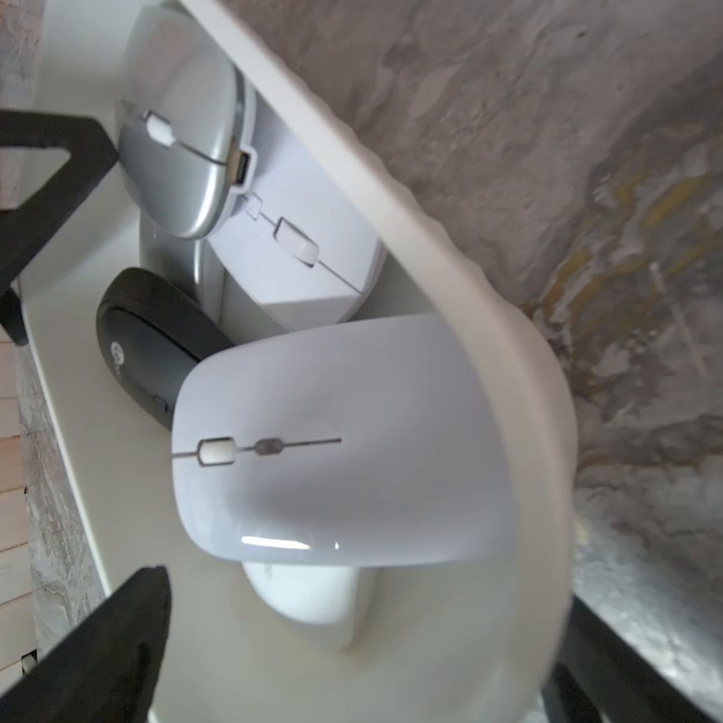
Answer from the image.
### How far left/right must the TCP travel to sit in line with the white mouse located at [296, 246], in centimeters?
Left: 1.8cm

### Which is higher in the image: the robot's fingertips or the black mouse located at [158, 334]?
The black mouse located at [158, 334]

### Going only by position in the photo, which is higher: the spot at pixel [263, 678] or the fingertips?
The fingertips

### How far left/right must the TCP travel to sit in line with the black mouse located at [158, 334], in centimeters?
Left: 7.5cm

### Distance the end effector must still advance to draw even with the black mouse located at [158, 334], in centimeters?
~8.8cm

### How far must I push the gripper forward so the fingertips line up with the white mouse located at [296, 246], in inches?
~3.2in

